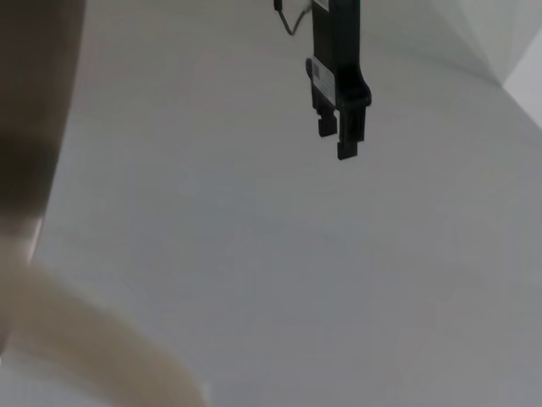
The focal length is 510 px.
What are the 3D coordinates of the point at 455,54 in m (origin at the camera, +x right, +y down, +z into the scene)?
(0.203, -0.171, 0.590)

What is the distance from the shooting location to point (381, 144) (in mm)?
526

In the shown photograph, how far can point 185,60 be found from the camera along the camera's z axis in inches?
19.48

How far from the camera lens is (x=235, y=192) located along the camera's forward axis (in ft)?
1.530

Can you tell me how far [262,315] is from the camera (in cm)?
43.9

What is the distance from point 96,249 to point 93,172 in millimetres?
67

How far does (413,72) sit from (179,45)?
256 mm

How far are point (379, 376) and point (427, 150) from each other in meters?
0.236

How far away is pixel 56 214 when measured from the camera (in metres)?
0.424

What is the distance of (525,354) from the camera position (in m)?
0.484

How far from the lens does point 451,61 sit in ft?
1.944

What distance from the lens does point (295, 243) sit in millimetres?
465

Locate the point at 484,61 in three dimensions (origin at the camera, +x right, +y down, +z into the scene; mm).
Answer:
(238, -164, 591)

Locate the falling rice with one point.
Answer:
[85, 343]

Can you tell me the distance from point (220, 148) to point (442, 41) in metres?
0.292
